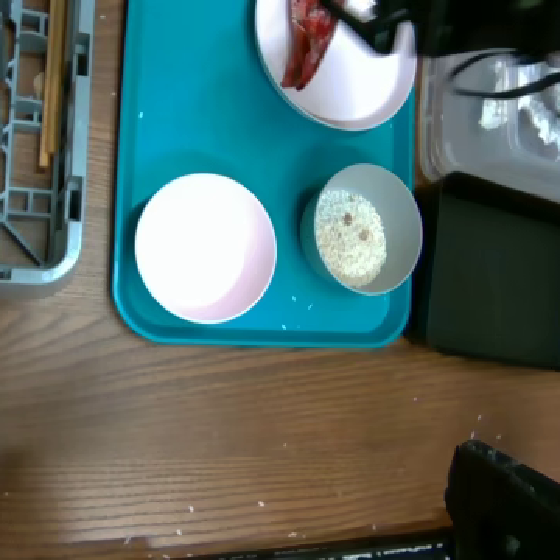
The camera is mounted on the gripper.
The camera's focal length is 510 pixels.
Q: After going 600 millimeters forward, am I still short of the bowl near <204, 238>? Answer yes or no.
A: No.
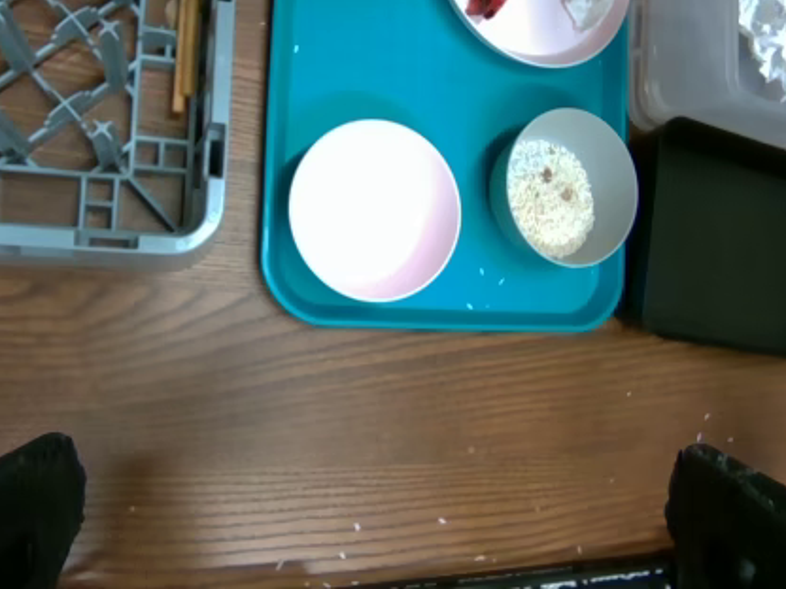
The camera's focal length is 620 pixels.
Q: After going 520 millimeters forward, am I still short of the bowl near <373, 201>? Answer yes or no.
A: No.
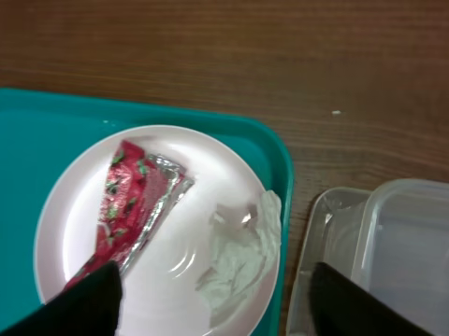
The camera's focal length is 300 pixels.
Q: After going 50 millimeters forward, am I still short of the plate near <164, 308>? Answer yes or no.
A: Yes.
